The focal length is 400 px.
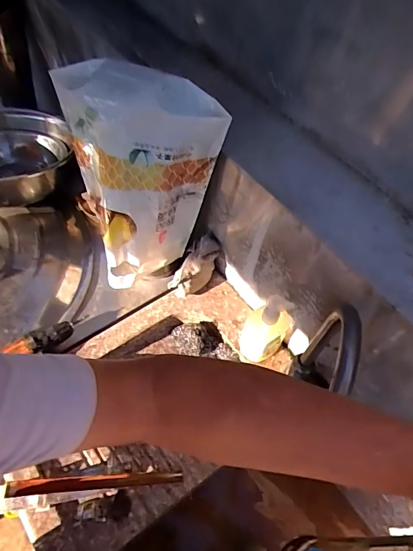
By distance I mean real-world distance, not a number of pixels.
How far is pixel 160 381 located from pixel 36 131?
828 millimetres

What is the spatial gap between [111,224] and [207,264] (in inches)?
9.19

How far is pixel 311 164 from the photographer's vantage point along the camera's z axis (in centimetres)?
60.2

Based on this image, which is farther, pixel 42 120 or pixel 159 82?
pixel 42 120

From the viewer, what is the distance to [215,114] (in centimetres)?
52.8

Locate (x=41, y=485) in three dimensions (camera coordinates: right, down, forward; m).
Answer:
(-0.248, 0.315, 0.594)

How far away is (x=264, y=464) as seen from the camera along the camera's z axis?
0.274 metres

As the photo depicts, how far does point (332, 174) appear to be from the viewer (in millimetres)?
587

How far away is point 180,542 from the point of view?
120.5 centimetres

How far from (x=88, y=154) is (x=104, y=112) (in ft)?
0.301

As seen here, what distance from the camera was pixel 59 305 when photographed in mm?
809

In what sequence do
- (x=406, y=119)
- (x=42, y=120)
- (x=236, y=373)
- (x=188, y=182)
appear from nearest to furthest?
(x=236, y=373) → (x=406, y=119) → (x=188, y=182) → (x=42, y=120)

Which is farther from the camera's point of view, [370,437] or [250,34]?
[250,34]

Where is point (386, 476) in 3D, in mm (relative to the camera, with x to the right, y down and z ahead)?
(102, 114, 225)

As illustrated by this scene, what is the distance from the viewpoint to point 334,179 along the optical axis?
58.4 cm

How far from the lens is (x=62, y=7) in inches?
31.05

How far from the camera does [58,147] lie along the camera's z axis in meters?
0.942

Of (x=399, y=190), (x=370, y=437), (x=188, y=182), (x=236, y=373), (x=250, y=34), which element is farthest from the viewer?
(x=250, y=34)

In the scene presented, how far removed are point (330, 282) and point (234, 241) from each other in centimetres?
22.5

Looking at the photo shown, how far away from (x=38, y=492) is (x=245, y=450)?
1.542ft

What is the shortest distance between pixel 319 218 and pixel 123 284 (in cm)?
38.0

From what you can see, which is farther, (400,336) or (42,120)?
(42,120)

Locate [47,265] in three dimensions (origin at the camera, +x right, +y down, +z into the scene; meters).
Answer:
(-0.320, -0.020, 0.798)
